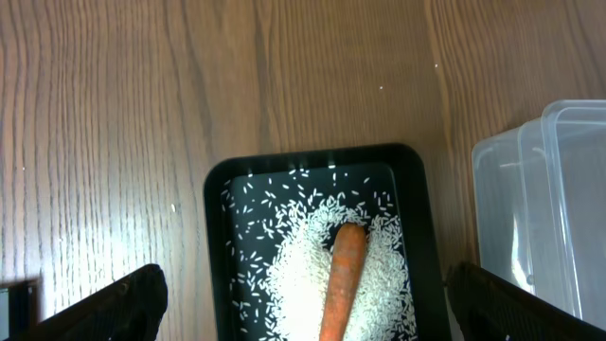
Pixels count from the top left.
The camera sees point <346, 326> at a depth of 10 in.
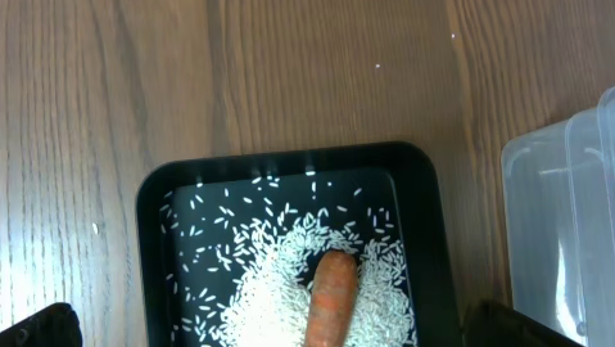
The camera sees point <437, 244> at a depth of 11 in.
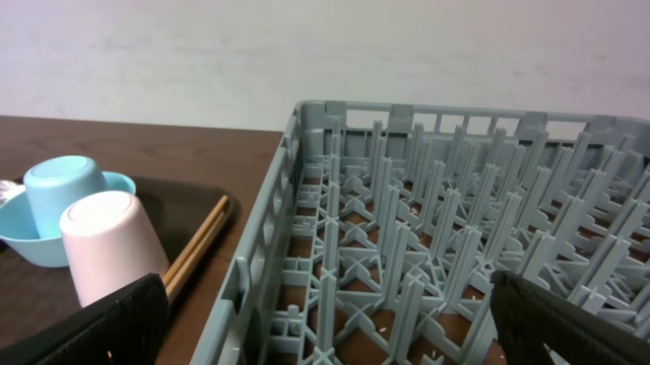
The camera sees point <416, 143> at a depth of 18 in.
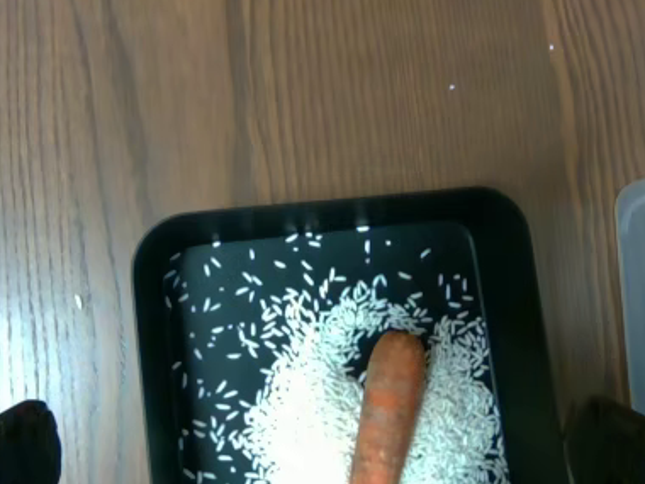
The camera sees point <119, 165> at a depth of 11 in.
